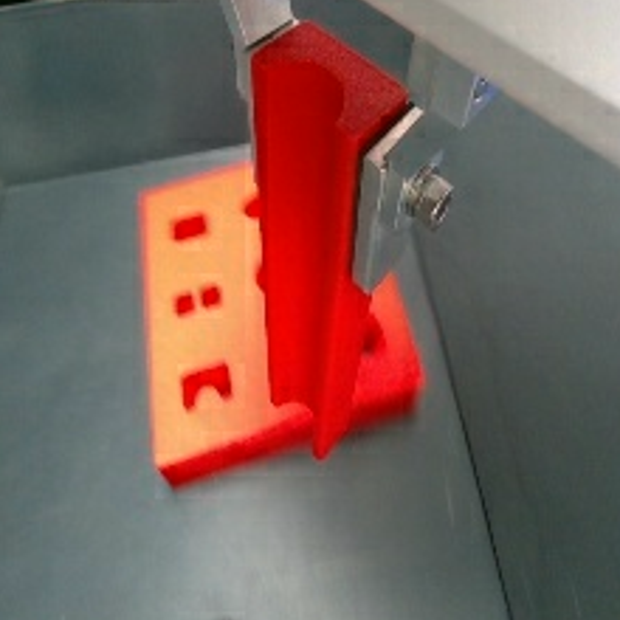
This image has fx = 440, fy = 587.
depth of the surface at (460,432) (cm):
40.7
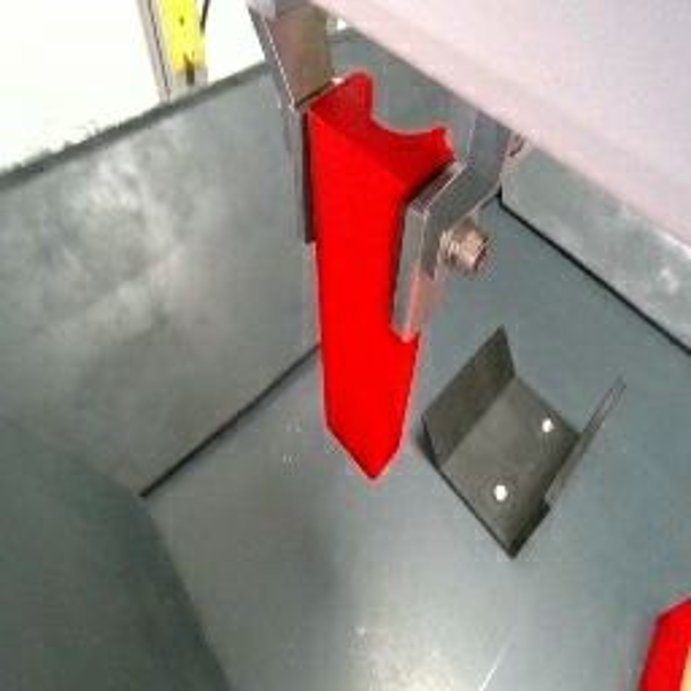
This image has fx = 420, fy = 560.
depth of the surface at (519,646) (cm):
30.5
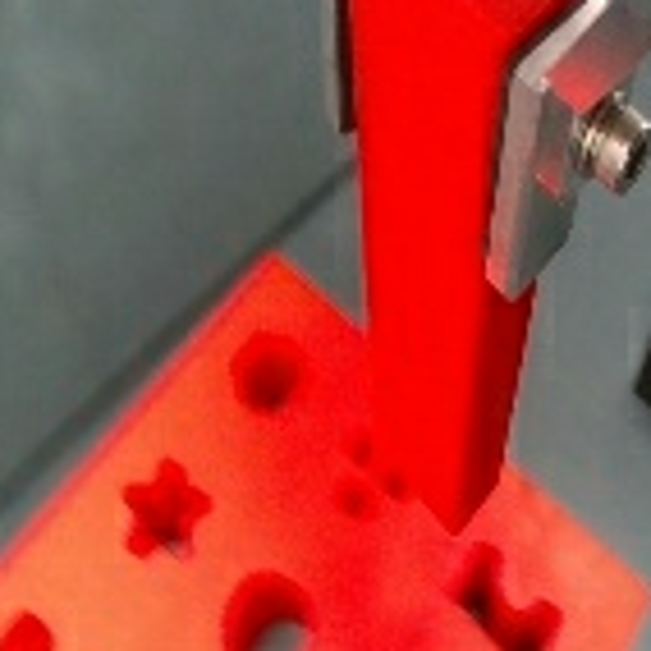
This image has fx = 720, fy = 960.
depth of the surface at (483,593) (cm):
33.4
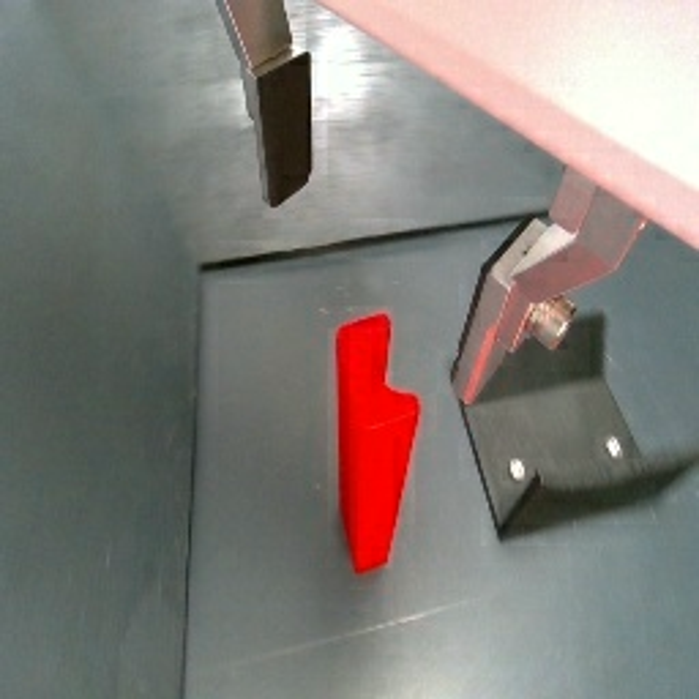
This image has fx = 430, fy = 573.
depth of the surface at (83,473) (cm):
24.4
